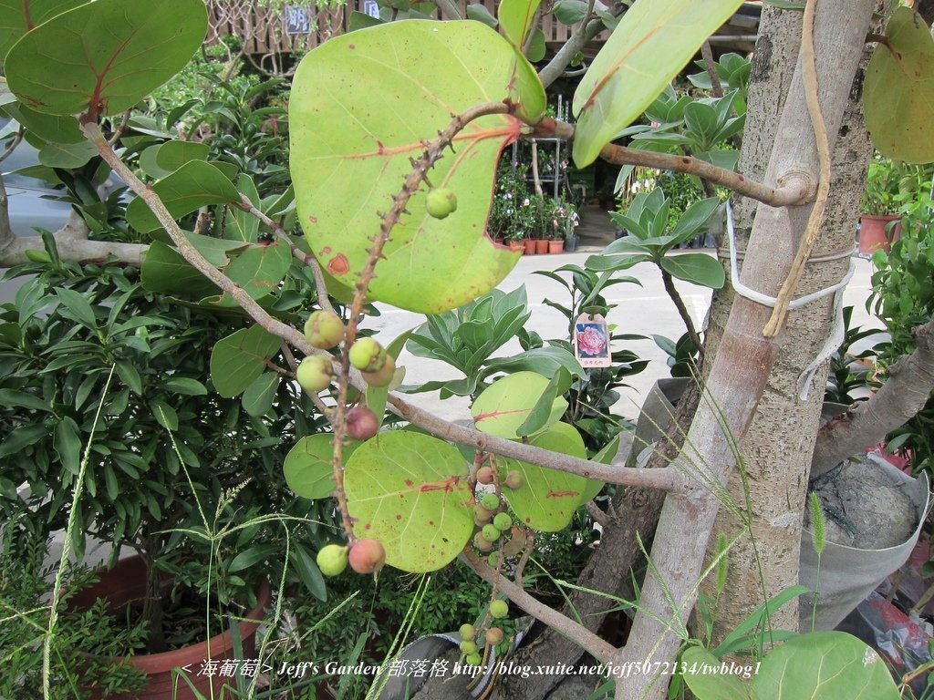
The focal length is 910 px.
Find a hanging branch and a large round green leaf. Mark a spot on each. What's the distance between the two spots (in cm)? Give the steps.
Hanging branch: pixel (696, 167), depth ≈ 51.8 cm
Large round green leaf: pixel (378, 147), depth ≈ 51.1 cm
Difference in the image plane ≈ 18.0 cm
Depth difference = 51.8 - 51.1 = 0.7 cm
Straight-line distance = sqrt(difference in the image plane^2 + depth difference^2) = sqrt(18.0^2 + 0.7^2) = 18.0 cm
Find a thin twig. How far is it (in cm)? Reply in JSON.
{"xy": [358, 383], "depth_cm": 61.2}
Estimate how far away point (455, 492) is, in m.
0.692
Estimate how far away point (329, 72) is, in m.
0.503
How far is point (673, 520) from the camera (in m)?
0.697
